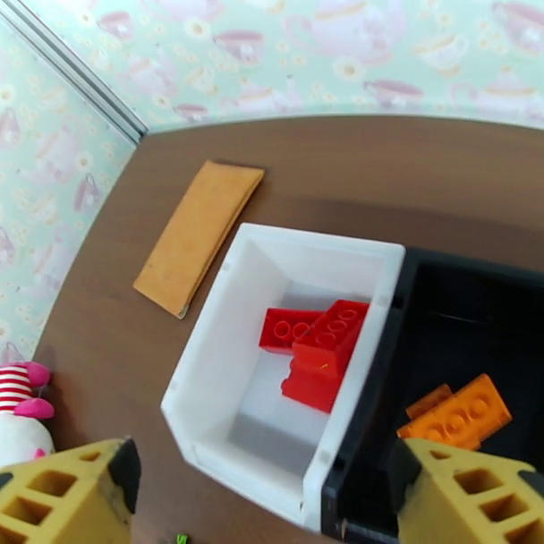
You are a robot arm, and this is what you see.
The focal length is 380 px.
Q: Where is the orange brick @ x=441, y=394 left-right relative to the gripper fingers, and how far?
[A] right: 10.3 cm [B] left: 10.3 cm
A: A
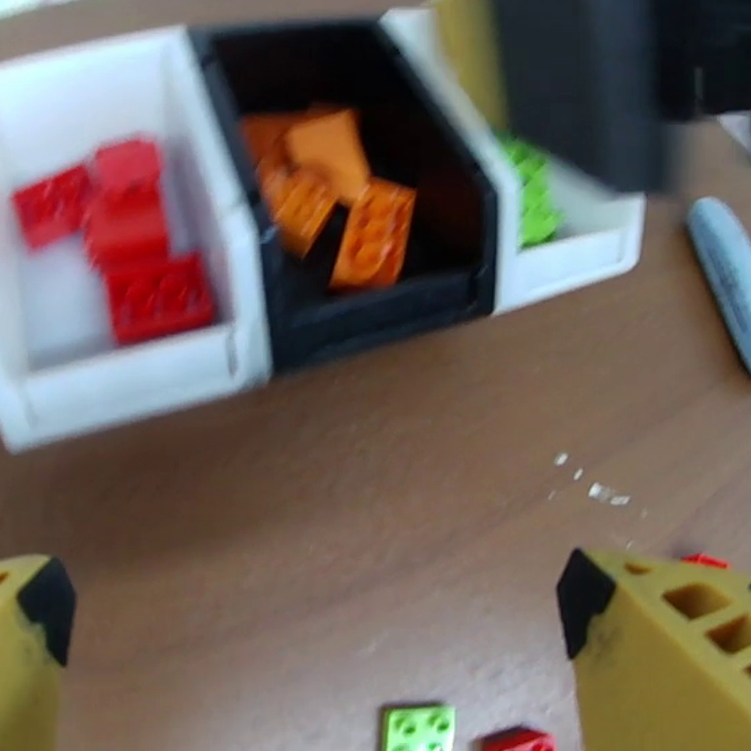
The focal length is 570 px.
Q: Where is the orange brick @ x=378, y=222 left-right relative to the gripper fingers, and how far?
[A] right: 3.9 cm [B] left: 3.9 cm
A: A
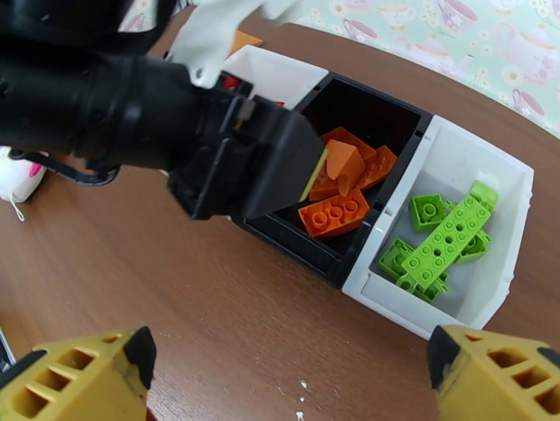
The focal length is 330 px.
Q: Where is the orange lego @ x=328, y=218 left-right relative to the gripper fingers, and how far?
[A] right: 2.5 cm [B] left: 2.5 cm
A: A
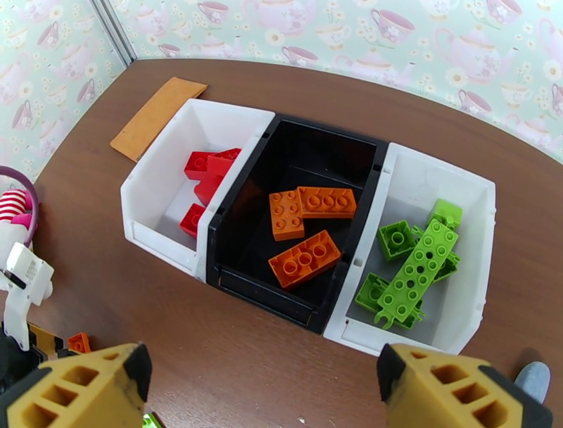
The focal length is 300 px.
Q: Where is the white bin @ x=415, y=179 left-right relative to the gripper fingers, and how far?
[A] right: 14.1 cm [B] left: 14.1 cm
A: A
